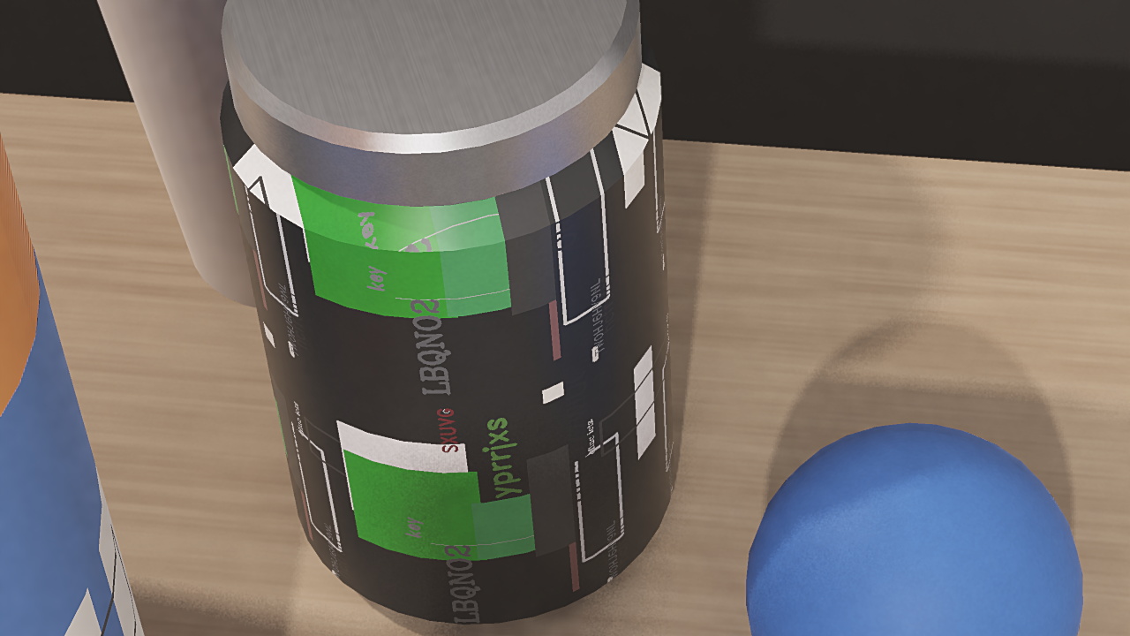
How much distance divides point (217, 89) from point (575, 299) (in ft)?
0.33

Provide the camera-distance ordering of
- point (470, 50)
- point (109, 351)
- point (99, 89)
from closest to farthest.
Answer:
1. point (470, 50)
2. point (109, 351)
3. point (99, 89)

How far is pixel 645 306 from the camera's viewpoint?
1.433 ft

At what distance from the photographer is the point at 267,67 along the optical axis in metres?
0.40

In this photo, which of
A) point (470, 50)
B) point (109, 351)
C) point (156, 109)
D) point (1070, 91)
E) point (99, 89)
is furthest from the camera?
point (99, 89)

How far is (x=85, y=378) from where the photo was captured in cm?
52.4

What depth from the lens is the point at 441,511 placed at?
0.45 m

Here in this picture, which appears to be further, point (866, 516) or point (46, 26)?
point (46, 26)

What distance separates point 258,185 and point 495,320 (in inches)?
1.70

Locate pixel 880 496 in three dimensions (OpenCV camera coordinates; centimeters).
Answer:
(5.1, 2.9, 41.9)

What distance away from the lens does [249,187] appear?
0.41 meters

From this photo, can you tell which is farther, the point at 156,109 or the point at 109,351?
the point at 109,351

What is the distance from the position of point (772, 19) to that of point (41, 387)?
17.77 inches

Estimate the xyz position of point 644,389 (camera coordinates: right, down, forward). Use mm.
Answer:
(14, 12, 450)

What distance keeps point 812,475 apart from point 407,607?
0.273 feet

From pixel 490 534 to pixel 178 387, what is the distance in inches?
3.88

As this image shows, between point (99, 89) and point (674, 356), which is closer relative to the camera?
point (674, 356)

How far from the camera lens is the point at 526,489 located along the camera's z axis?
443mm

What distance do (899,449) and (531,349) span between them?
6.3cm

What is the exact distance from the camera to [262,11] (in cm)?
41.0

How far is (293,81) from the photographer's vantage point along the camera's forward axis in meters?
0.40

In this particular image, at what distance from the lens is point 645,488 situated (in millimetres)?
468

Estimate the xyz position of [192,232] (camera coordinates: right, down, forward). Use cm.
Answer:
(-7.6, -1.7, 52.6)
